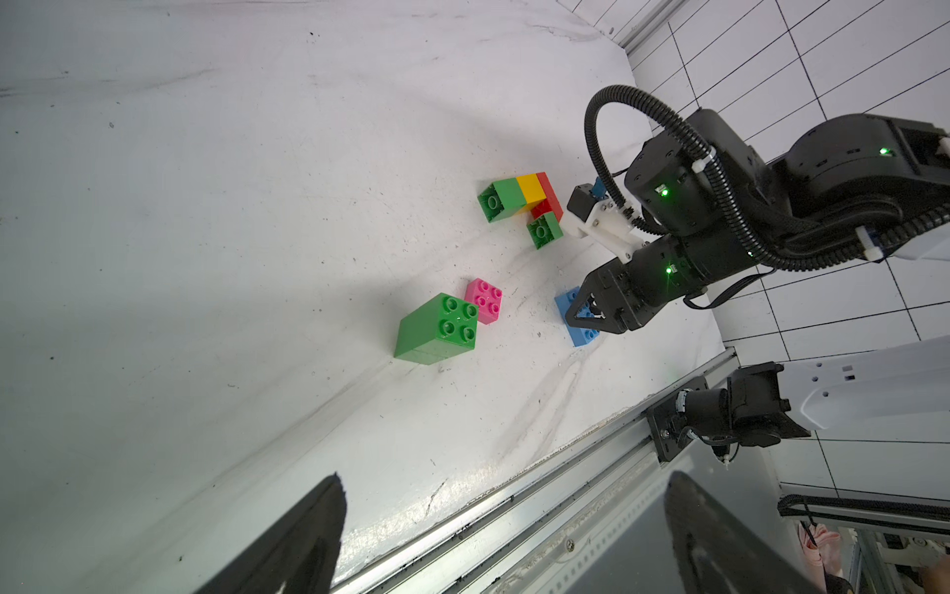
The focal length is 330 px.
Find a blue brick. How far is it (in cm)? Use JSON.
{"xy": [582, 335], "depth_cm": 40.7}
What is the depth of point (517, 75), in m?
0.496
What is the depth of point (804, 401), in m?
0.372
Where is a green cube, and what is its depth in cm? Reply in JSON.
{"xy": [437, 330], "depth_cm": 22.2}
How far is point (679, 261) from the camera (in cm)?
28.3
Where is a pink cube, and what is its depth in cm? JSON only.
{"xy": [483, 293], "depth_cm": 32.4}
